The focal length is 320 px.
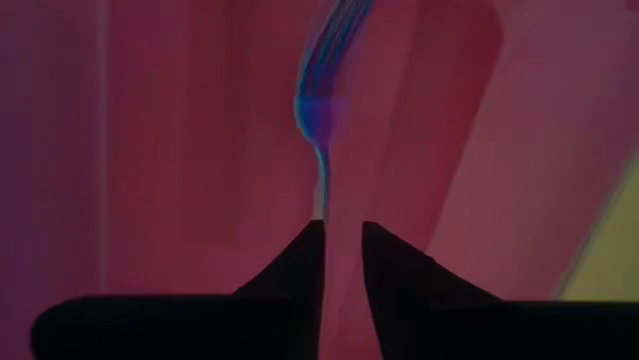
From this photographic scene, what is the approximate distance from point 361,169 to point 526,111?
0.088 m

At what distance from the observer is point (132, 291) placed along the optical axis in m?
0.170

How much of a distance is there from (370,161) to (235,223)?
7.5 cm

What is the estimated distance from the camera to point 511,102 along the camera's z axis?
15.9cm

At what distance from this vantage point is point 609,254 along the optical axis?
0.195 m

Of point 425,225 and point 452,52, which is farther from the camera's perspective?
point 425,225

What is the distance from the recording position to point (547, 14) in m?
0.147

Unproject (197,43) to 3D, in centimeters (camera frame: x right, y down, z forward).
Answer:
(-5.3, -5.9, 13.6)

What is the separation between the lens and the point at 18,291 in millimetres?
164

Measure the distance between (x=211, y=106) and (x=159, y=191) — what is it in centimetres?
4.9

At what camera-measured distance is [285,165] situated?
0.515 feet

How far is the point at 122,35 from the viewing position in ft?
0.432

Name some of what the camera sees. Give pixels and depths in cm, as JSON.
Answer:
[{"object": "blue-tinted fork", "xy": [321, 120], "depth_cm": 15.2}]

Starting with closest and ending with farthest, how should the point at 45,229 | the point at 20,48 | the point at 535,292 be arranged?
the point at 20,48
the point at 45,229
the point at 535,292

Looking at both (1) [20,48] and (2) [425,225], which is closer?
(1) [20,48]

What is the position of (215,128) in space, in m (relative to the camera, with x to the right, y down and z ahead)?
(-0.049, -0.025, 0.148)

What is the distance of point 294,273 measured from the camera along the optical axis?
0.068 meters

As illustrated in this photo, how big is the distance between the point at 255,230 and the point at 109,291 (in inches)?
3.30
